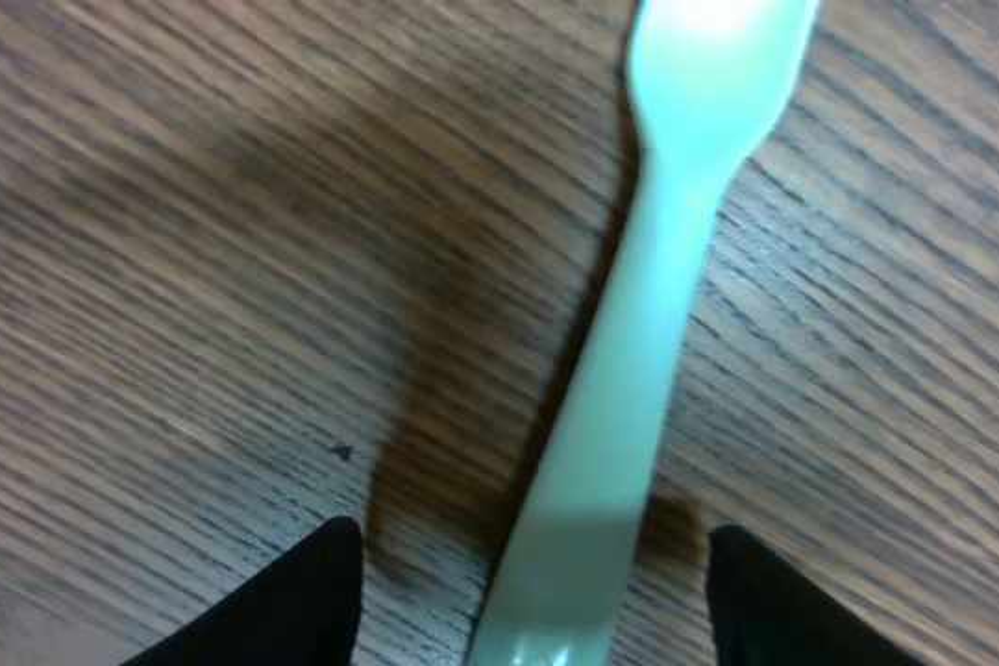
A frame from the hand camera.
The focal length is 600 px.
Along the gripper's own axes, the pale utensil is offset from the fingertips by 2.8 cm to the right, 7.1 cm up and 3.1 cm forward.
